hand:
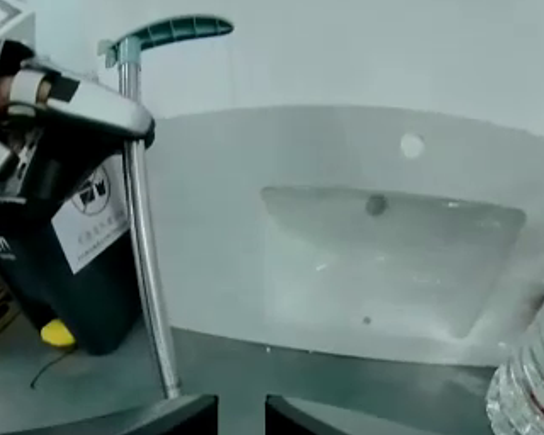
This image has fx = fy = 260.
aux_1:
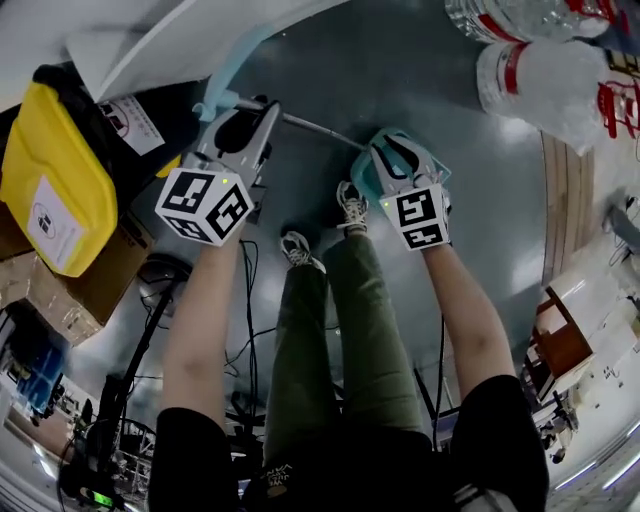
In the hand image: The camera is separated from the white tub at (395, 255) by 0.426 meters.
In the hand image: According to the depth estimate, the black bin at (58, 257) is 0.399 meters from the camera.
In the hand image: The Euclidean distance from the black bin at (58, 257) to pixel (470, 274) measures 0.773 meters.
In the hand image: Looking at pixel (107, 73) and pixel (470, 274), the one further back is pixel (107, 73).
